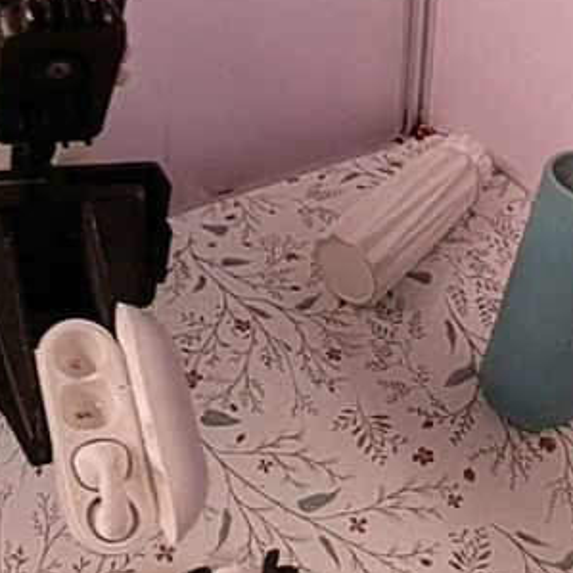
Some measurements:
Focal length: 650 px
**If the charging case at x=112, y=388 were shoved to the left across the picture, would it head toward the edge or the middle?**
The edge

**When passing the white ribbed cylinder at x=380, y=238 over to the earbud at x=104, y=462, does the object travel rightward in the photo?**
No

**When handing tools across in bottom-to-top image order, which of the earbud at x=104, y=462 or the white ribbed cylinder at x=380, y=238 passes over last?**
The white ribbed cylinder

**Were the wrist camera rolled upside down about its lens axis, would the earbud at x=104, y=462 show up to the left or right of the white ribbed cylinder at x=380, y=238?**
Right

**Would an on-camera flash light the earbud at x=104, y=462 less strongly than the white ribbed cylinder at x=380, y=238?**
No

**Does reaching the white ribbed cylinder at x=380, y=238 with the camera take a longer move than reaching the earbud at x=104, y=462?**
Yes

